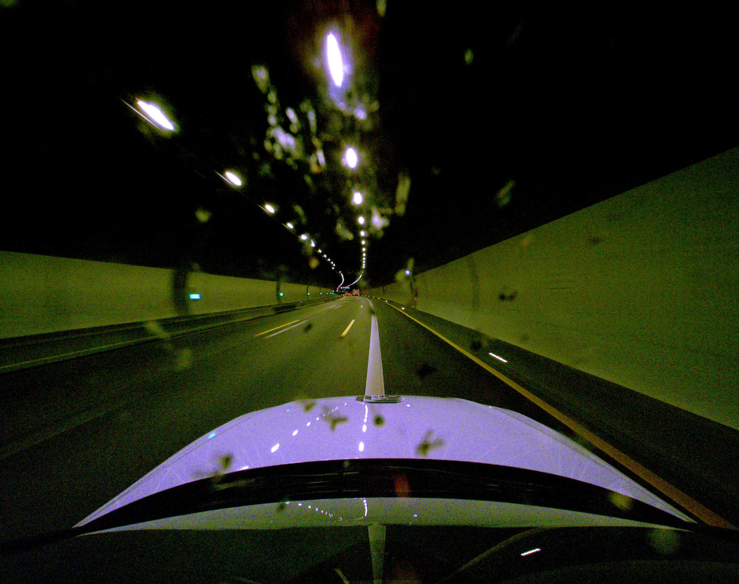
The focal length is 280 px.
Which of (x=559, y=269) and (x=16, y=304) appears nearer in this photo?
(x=559, y=269)

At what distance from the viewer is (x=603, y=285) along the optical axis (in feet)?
16.2

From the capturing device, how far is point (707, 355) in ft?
10.9

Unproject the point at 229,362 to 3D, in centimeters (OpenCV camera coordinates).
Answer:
(-331, 163, 629)

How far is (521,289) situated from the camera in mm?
7712

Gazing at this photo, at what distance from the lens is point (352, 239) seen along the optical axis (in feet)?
107

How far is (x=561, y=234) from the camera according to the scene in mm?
5744

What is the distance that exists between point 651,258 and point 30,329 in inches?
698

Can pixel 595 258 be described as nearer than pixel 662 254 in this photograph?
No

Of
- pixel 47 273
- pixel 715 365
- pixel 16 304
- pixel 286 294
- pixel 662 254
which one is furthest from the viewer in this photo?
pixel 286 294

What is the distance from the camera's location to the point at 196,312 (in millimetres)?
19502

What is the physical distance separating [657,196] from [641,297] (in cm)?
145

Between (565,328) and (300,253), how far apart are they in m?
33.5

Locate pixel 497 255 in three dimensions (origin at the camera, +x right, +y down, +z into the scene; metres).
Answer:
(3.90, -1.08, 8.76)

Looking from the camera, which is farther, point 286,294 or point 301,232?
point 286,294

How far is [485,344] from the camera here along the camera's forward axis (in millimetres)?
7805

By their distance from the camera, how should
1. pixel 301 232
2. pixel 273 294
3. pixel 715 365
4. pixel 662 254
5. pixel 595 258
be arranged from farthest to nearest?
pixel 273 294 → pixel 301 232 → pixel 595 258 → pixel 662 254 → pixel 715 365

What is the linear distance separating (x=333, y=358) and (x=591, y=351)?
519 cm

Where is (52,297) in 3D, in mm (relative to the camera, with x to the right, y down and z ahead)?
(-12859, 286, 11028)

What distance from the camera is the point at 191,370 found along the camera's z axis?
5.58 metres

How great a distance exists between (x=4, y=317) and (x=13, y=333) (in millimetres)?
597

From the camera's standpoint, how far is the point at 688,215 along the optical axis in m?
3.48

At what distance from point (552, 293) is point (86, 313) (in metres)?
17.8
